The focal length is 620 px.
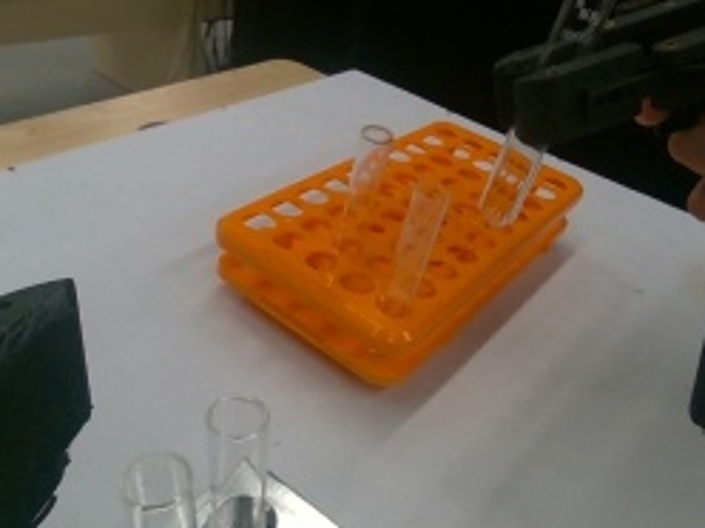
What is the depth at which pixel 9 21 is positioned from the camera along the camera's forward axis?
145.6 centimetres

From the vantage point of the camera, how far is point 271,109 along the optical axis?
571 millimetres

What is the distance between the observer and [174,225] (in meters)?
0.39

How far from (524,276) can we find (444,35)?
1.01 meters

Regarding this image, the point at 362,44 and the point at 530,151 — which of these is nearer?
the point at 530,151

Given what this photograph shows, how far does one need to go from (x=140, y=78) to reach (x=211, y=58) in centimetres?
30.8

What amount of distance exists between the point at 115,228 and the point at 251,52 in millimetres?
1244

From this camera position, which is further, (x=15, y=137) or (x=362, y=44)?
(x=362, y=44)

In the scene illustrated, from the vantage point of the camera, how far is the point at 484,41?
1248 mm

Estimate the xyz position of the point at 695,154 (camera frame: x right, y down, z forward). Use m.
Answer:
(0.128, -0.041, 0.238)

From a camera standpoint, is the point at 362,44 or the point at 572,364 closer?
the point at 572,364

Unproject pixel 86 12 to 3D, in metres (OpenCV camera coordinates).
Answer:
(-0.696, -0.658, 1.594)

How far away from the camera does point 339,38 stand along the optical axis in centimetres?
151.3

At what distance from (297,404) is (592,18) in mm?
201

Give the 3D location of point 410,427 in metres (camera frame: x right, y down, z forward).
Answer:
(0.028, 0.079, 0.296)

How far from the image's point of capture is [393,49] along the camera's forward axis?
140.8 cm

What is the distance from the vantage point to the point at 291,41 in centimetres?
150.9

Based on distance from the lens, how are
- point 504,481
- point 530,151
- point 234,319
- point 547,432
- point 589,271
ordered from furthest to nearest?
point 589,271, point 234,319, point 547,432, point 504,481, point 530,151

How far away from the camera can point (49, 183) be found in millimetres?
407

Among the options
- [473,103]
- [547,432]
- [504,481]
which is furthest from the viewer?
[473,103]

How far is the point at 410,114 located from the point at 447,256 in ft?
1.03

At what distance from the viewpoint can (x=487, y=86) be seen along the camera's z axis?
1.28 metres

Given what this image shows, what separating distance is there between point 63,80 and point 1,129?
1.77m
